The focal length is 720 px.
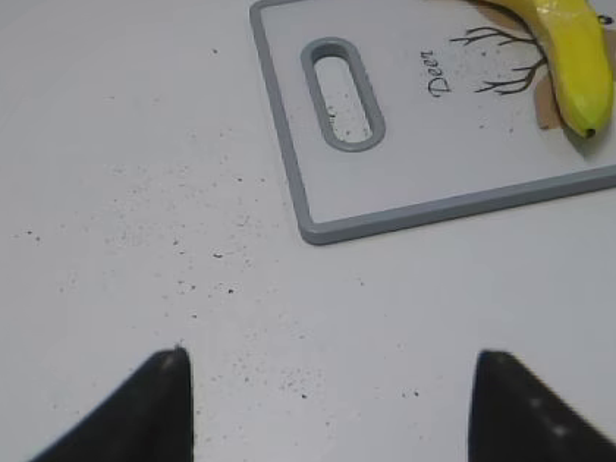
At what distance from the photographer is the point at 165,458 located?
10.3cm

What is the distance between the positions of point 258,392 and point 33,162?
0.215 metres

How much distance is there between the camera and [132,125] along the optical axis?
46.4 centimetres

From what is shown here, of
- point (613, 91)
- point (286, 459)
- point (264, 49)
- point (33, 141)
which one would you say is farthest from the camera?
point (264, 49)

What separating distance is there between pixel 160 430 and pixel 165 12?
48.1 centimetres

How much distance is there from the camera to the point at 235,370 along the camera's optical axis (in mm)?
358

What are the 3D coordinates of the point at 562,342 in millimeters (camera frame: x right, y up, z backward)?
(125, -54, -355)

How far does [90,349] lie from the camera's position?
0.369 metres

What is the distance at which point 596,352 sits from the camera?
35.1 cm

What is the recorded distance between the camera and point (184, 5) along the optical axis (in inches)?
21.18

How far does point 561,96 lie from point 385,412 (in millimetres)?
215

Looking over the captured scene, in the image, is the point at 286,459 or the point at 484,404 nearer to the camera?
the point at 484,404

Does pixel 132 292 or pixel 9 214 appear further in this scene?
pixel 9 214

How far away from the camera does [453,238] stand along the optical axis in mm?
397

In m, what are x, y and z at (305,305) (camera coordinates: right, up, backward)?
(-0.001, -0.039, -0.376)

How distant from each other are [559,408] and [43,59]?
0.489 meters

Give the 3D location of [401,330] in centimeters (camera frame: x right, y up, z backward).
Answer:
(4.7, -5.0, -36.5)

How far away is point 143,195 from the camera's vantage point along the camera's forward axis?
428mm

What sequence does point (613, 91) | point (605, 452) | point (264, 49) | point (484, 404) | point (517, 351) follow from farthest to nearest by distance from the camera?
point (264, 49)
point (613, 91)
point (517, 351)
point (484, 404)
point (605, 452)

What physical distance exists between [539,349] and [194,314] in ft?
0.571

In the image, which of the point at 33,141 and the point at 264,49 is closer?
the point at 33,141

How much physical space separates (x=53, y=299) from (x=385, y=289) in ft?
0.578

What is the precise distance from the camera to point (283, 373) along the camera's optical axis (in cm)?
35.5
